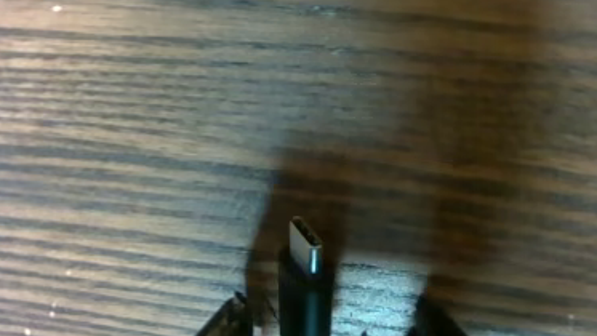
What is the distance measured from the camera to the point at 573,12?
0.238 feet

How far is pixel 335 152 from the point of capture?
0.090 metres

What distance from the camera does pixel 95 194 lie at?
10.3cm

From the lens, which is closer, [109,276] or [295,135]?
[295,135]

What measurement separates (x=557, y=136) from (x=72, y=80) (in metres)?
0.083

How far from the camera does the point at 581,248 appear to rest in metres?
0.088

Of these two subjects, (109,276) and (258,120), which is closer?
(258,120)

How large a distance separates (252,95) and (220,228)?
27mm

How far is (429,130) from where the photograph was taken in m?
0.085

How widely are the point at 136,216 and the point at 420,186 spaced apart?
5.4cm

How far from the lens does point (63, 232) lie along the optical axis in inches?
4.28

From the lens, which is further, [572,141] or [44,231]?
[44,231]

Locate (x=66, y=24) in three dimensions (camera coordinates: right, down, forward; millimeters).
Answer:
(-39, -24, 90)

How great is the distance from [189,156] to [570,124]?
6.5 cm

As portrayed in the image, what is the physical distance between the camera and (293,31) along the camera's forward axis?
8.3 cm

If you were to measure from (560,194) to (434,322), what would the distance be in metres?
0.030

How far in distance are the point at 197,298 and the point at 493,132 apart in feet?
0.219

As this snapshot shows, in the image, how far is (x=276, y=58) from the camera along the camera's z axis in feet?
0.279

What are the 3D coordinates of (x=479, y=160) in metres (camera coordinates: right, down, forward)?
(0.031, -0.001, 0.085)

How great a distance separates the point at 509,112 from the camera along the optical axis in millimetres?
81

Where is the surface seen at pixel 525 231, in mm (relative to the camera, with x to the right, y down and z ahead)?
(40, 11, 89)
